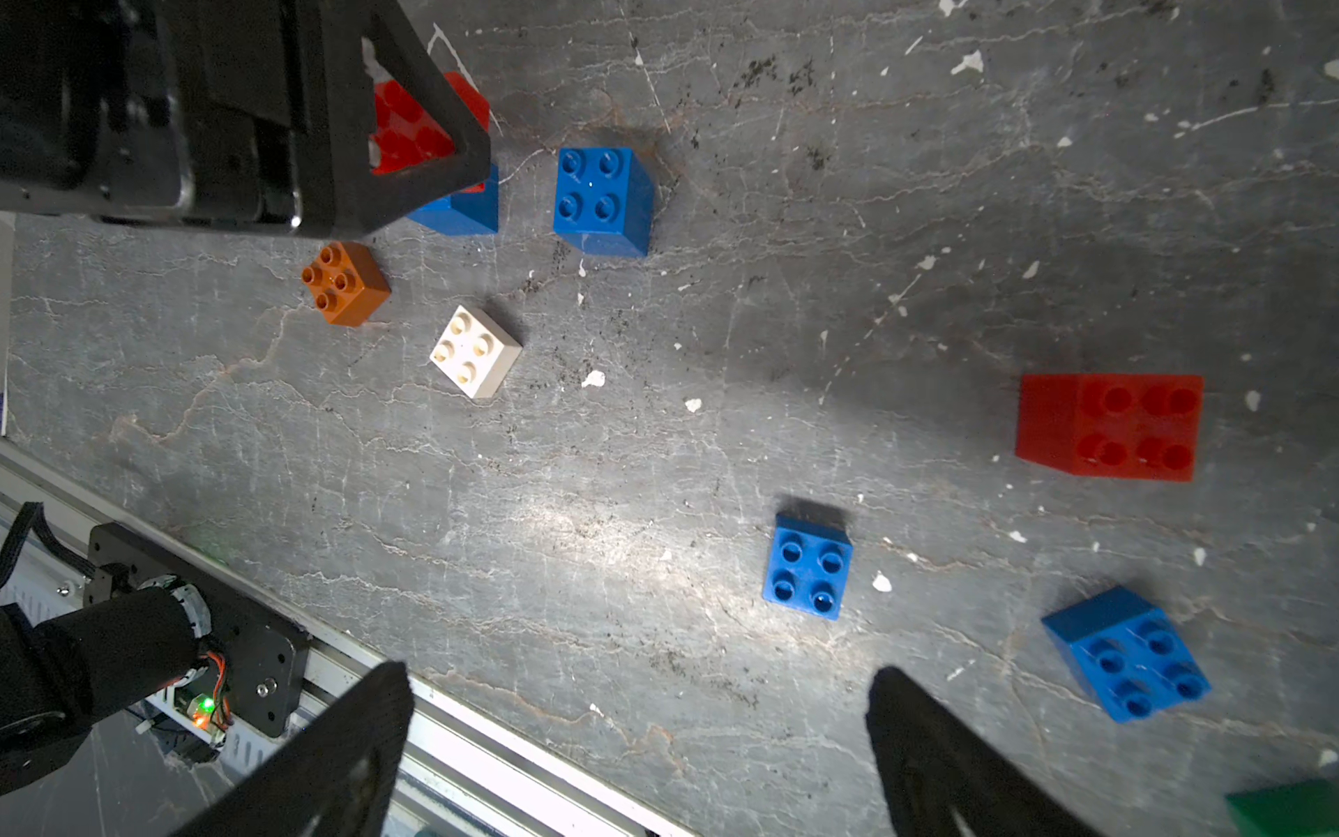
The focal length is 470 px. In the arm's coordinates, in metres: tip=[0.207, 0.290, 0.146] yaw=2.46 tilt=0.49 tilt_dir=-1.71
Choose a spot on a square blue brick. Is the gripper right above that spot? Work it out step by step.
Square blue brick: pixel (811, 550)
Where the gripper would land: (724, 519)
Gap right in the picture ≈ 0.039 m
Gap up in the picture ≈ -0.006 m
Picture right, in the arm's axes = (cos(yaw), sin(yaw)) = (cos(2.46), sin(2.46)) = (-0.777, 0.630)
Picture up, in the arm's axes = (-sin(yaw), cos(yaw)) = (-0.630, -0.777)
Move = gap right × picture right + gap up × picture up = 0.039 × (-0.777, 0.630) + (-0.006) × (-0.630, -0.777) = (-0.027, 0.029) m
New position = tip + move = (0.207, 0.290) + (-0.027, 0.029) = (0.180, 0.319) m
Length of the move = √((-0.027)² + 0.029²) = 0.040 m
Lined up (within 0.02 m)? 0.040 ≥ 0.02, so no
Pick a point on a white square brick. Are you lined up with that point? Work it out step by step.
White square brick: pixel (476, 350)
Where the gripper would land: (724, 519)
Gap right in the picture ≈ -0.119 m
Gap up in the picture ≈ 0.075 m
Picture right, in the arm's axes = (cos(yaw), sin(yaw)) = (cos(2.46), sin(2.46)) = (-0.777, 0.630)
Picture up, in the arm's axes = (-sin(yaw), cos(yaw)) = (-0.630, -0.777)
Move = gap right × picture right + gap up × picture up = -0.119 × (-0.777, 0.630) + 0.075 × (-0.630, -0.777) = (0.045, -0.133) m
New position = tip + move = (0.207, 0.290) + (0.045, -0.133) = (0.252, 0.157) m
Length of the move = √(0.045² + (-0.133)²) = 0.140 m
Lined up (within 0.02 m)? 0.140 ≥ 0.02, so no
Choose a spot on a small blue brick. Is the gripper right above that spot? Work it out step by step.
Small blue brick: pixel (1127, 655)
Where the gripper would land: (724, 519)
Gap right in the picture ≈ 0.149 m
Gap up in the picture ≈ -0.031 m
Picture right, in the arm's axes = (cos(yaw), sin(yaw)) = (cos(2.46), sin(2.46)) = (-0.777, 0.630)
Picture up, in the arm's axes = (-sin(yaw), cos(yaw)) = (-0.630, -0.777)
Move = gap right × picture right + gap up × picture up = 0.149 × (-0.777, 0.630) + (-0.031) × (-0.630, -0.777) = (-0.096, 0.118) m
New position = tip + move = (0.207, 0.290) + (-0.096, 0.118) = (0.111, 0.408) m
Length of the move = √((-0.096)² + 0.118²) = 0.152 m
Lined up (within 0.02 m)? 0.152 ≥ 0.02, so no
